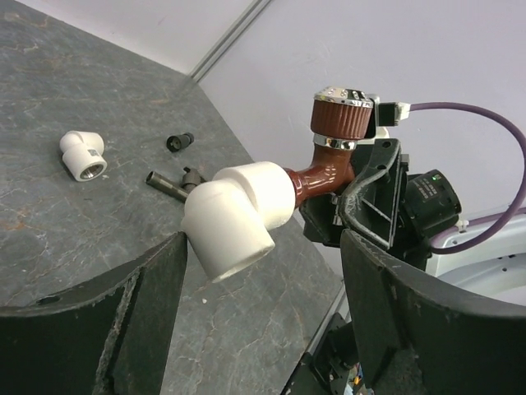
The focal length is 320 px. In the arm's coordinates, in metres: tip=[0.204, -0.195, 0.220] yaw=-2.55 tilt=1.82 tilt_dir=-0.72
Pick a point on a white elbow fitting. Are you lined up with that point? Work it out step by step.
White elbow fitting: at (234, 216)
Going straight down, the gripper lands: below the image
Gap right in the image ≈ -0.020 m
Gap up in the image ≈ -0.005 m (measured parallel to the ground, though from here the point appears above the landing spot)
Image right, in the arm's axes = (cos(yaw), sin(yaw)) = (cos(-2.55), sin(-2.55)) = (-0.830, -0.558)
Image up, in the arm's axes = (-sin(yaw), cos(yaw)) = (0.558, -0.830)
Move = gap right × image right + gap up × image up = -0.020 × (-0.830, -0.558) + (-0.005) × (0.558, -0.830) = (0.014, 0.015) m
Target = tip + move = (0.204, -0.195) + (0.014, 0.015) = (0.218, -0.180) m
Length of the move = √(0.014² + 0.015²) = 0.021 m
Lined up (within 0.02 m)? 0.021 ≥ 0.02, so no
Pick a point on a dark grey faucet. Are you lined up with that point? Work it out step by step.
Dark grey faucet: at (168, 183)
Going straight down, the gripper lands: below the image
Gap right in the image ≈ -0.013 m
Gap up in the image ≈ 0.305 m
Image right, in the arm's axes = (cos(yaw), sin(yaw)) = (cos(-2.55), sin(-2.55)) = (-0.830, -0.558)
Image up, in the arm's axes = (-sin(yaw), cos(yaw)) = (0.558, -0.830)
Move = gap right × image right + gap up × image up = -0.013 × (-0.830, -0.558) + 0.305 × (0.558, -0.830) = (0.181, -0.246) m
Target = tip + move = (0.204, -0.195) + (0.181, -0.246) = (0.385, -0.441) m
Length of the move = √(0.181² + (-0.246)²) = 0.305 m
Lined up (within 0.02 m)? 0.305 ≥ 0.02, so no
